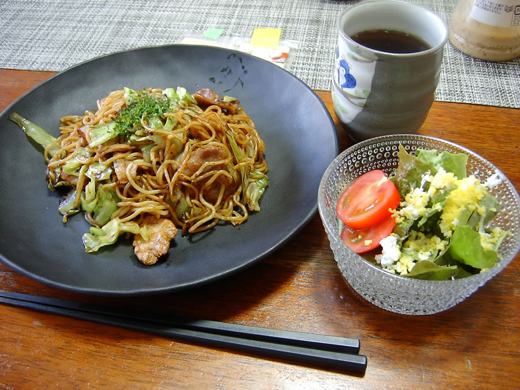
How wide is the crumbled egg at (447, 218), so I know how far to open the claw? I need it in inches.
2 inches
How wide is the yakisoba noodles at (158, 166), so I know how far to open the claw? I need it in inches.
7 inches
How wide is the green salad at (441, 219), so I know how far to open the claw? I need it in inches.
3 inches
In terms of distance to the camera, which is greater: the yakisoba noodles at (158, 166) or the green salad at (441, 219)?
the yakisoba noodles
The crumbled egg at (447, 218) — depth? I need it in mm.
328 millimeters
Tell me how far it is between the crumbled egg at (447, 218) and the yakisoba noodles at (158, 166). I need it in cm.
22 centimeters
